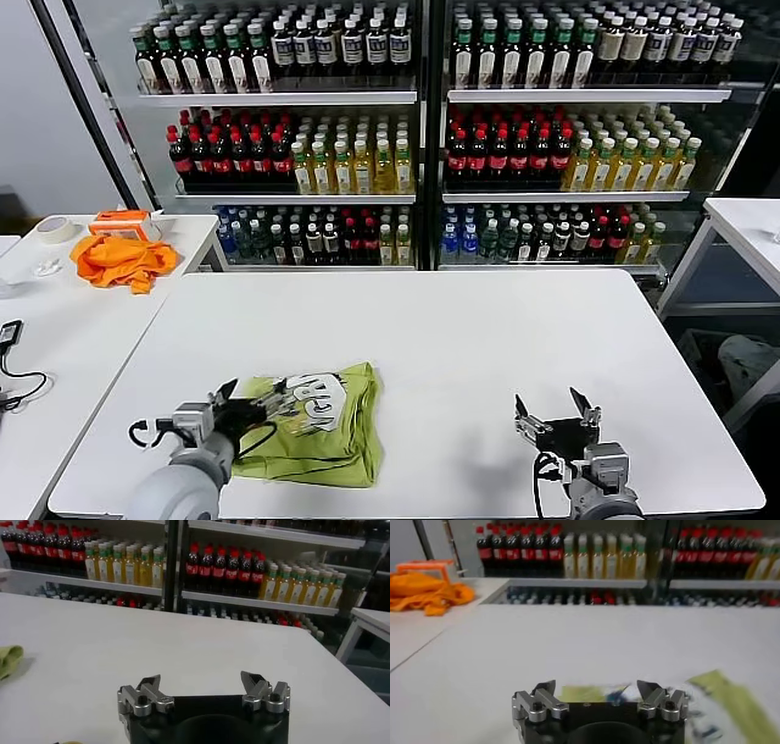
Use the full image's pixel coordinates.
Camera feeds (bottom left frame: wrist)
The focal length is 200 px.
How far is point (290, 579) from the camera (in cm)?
106.5
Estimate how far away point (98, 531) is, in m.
1.252
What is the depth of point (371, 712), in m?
0.343
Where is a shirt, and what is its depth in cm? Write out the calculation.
Location: (8, 660)
Opposite edges: (12, 645), (12, 673)
Span in the image = 673 - 645 = 28 px
True span ~ 4.8 cm
Distance from the camera = focal length * true span / span in the image = 200 * 4.8 / 28 = 34.3 cm
